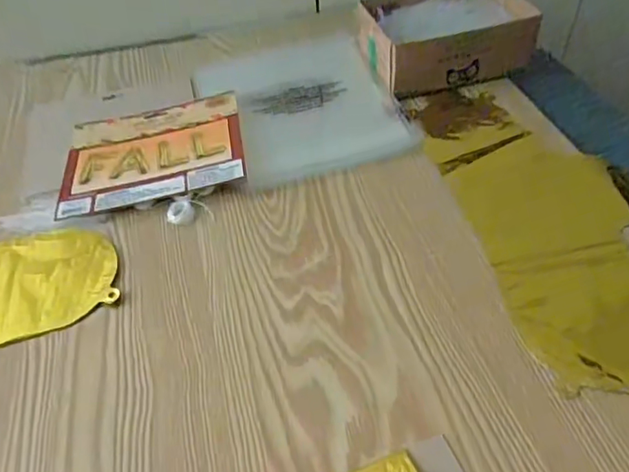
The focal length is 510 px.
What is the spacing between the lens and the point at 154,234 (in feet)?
1.603

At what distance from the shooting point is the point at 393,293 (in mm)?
434

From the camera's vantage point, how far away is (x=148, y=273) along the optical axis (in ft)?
1.512

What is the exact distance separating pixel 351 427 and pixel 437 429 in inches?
2.36

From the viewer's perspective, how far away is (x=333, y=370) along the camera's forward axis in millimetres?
390

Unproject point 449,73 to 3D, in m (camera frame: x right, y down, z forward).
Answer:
(0.162, -0.195, 0.617)

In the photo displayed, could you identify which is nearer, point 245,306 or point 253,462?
point 253,462

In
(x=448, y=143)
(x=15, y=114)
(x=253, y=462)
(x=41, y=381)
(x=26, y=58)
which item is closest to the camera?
(x=253, y=462)

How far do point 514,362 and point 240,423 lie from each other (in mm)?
208

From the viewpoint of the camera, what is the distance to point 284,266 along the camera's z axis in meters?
0.460

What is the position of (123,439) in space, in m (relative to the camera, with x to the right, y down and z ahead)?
(-0.136, 0.145, 0.366)

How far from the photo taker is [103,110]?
2.102 feet

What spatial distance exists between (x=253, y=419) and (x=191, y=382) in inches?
2.30

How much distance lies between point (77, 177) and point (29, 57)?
12.39 inches

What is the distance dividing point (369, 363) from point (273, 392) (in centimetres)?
7.6

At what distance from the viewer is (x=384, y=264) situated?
456 millimetres

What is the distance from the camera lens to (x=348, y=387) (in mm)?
381

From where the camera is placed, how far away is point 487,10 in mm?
642

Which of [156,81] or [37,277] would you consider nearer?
[37,277]

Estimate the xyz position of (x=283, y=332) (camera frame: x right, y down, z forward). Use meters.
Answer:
(-0.025, 0.078, 0.415)

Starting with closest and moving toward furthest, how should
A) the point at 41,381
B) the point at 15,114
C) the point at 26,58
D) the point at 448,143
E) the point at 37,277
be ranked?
1. the point at 41,381
2. the point at 37,277
3. the point at 448,143
4. the point at 15,114
5. the point at 26,58

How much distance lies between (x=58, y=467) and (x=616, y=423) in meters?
0.385

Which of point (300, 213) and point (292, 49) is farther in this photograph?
point (292, 49)
